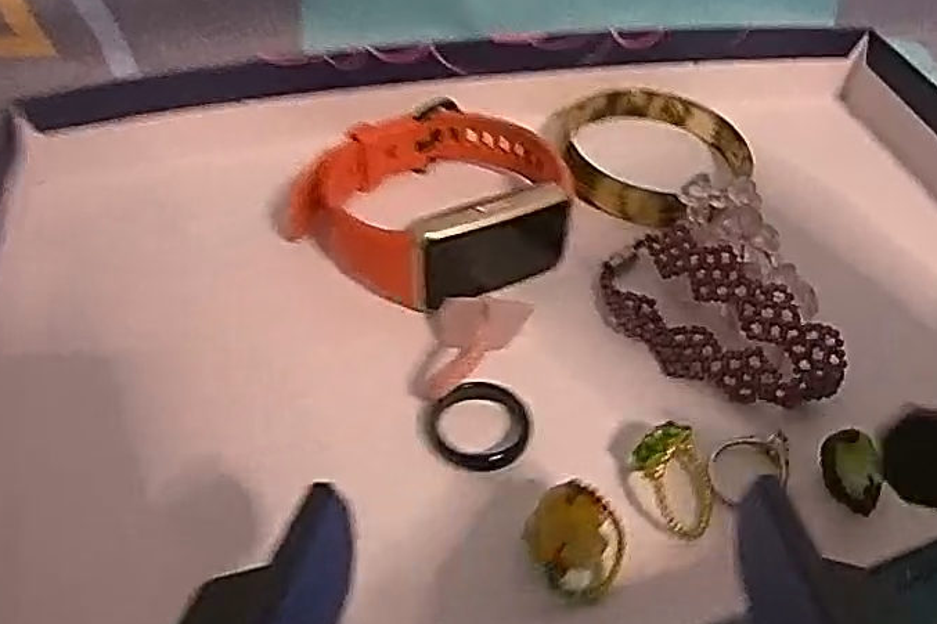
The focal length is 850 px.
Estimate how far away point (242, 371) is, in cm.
18.8
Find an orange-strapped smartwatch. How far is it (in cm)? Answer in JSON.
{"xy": [461, 253], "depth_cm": 20.0}
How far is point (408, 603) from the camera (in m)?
0.154
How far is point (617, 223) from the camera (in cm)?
24.2
